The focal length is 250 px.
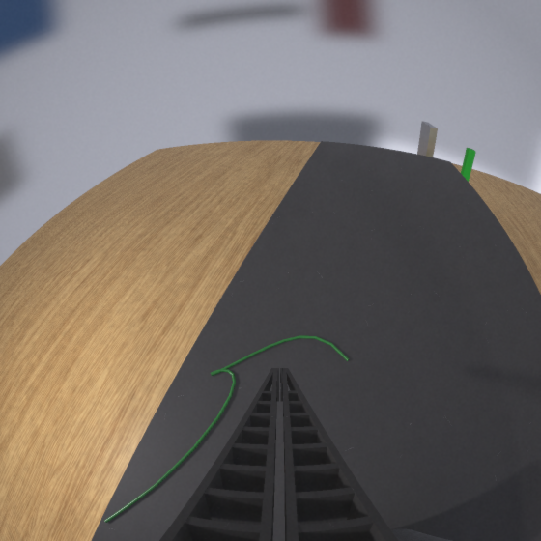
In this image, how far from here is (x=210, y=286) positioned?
59.18 inches

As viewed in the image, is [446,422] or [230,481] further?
[446,422]

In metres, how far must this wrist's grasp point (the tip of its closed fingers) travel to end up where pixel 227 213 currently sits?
2.163

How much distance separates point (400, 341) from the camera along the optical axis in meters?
0.238

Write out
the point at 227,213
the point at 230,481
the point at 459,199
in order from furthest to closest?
1. the point at 227,213
2. the point at 459,199
3. the point at 230,481

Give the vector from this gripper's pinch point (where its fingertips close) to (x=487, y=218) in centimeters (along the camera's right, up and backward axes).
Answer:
(49.5, 17.1, -29.0)

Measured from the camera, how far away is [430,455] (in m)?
0.144

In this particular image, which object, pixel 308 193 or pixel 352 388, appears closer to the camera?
pixel 352 388

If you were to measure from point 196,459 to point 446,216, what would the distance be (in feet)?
1.868

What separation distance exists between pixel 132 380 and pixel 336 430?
4.013 feet

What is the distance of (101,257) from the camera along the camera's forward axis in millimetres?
1867

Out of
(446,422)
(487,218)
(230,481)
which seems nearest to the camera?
(230,481)

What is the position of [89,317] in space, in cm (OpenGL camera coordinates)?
(-123.9, -32.0, -136.3)

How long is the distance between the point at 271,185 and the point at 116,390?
232.8cm

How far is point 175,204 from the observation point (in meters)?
2.443

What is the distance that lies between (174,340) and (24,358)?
4.279ft

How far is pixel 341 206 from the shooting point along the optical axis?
0.458 metres

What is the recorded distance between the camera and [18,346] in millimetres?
1154

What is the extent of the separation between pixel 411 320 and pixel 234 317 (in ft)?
0.688

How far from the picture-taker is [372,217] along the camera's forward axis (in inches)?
16.59

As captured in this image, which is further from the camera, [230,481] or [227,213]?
[227,213]

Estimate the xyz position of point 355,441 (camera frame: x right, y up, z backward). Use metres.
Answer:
(0.074, -0.148, -0.170)

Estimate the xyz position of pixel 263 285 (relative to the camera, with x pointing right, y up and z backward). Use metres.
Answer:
(-0.009, -0.019, -0.319)

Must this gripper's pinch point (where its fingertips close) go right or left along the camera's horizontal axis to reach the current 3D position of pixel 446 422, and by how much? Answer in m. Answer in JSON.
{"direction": "right", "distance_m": 0.163}

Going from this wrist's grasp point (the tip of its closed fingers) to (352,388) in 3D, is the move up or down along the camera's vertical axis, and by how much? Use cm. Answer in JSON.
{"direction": "down", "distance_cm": 6.0}

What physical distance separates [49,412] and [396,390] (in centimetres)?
166.7

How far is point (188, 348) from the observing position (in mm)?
1184
